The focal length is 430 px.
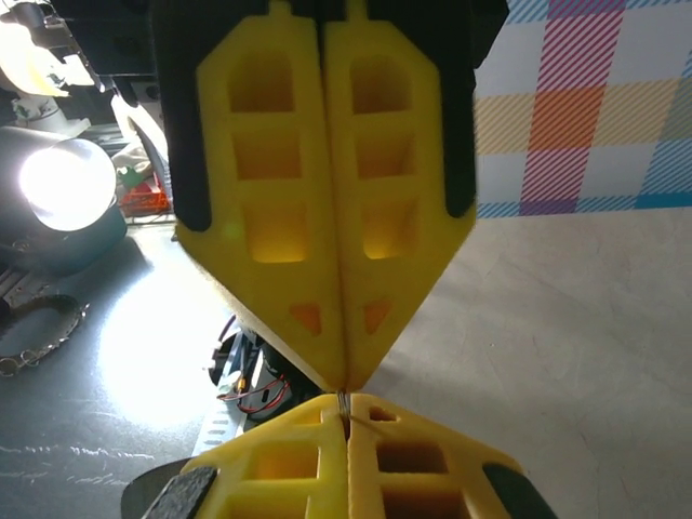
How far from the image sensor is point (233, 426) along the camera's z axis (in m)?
0.433

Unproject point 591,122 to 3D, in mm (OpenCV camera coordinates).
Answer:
(350, -193, 587)

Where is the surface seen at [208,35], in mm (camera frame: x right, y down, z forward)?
(-21, -35, 66)

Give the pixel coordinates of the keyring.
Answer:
[344, 406]

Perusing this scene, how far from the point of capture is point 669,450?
1.170ft

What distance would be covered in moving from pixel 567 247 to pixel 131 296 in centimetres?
61.5

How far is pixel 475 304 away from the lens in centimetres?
51.2

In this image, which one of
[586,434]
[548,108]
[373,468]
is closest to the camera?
[373,468]

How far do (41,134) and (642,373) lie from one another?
0.760 meters

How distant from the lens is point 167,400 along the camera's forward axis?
1.541 ft

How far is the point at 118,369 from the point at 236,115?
1.762 ft

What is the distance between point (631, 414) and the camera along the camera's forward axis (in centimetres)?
38.3

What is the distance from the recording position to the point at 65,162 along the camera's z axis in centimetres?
55.9

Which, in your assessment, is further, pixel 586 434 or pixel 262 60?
pixel 586 434

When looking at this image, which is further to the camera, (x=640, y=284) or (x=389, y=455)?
(x=640, y=284)

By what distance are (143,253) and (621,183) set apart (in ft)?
2.501

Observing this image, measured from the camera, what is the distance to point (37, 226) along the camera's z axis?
1.849 ft

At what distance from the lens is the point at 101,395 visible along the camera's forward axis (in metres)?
0.486
